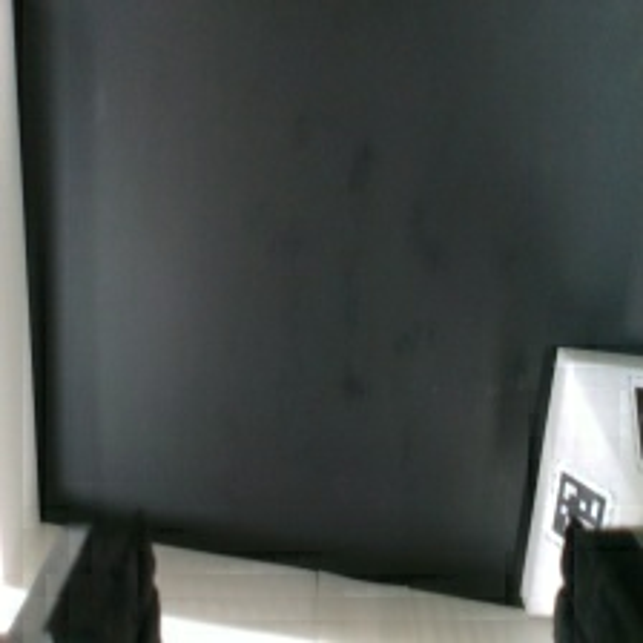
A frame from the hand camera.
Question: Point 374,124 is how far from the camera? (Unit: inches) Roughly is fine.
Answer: 8 inches.

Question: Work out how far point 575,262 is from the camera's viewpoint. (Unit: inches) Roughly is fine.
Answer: 9 inches.

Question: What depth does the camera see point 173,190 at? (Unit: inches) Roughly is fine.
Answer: 8 inches.

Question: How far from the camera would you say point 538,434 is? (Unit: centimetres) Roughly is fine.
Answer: 24 centimetres.

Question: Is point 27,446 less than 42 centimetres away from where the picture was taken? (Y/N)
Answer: Y.

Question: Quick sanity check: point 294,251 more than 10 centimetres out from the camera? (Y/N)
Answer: Y.

